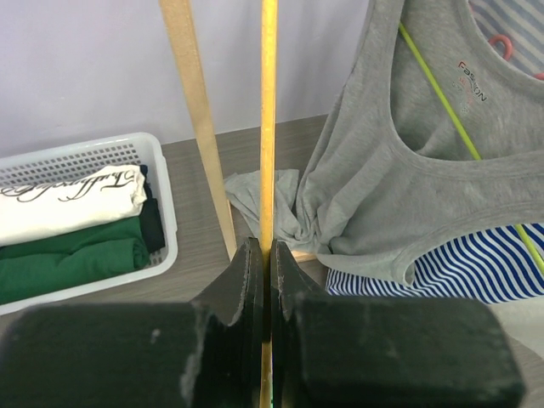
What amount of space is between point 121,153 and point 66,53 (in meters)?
0.183

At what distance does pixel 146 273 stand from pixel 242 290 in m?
0.453

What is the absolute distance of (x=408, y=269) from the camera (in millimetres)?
402

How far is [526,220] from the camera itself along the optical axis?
215 mm

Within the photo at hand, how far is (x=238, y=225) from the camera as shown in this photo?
64.0 centimetres

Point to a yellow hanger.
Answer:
(269, 127)

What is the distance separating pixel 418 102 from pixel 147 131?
0.530m

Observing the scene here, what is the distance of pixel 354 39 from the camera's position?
58.9 centimetres

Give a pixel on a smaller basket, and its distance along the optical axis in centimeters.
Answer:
(162, 204), 54.2 centimeters

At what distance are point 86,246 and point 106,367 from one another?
56.7cm

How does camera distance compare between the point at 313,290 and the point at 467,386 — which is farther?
the point at 313,290

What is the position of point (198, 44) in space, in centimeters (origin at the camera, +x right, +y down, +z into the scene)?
(-11.7, -25.3, 52.0)

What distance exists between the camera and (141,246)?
1.810 feet

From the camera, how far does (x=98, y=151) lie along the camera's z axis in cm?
59.6

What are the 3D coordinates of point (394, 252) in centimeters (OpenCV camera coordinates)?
(13.2, 5.1, 35.9)

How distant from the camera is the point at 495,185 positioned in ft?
0.758

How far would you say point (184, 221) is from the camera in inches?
25.29

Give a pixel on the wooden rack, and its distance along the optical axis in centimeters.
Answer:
(202, 127), 21.3 centimeters

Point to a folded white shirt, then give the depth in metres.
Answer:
(68, 200), 0.525 metres

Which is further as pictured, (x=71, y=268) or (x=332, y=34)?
(x=332, y=34)
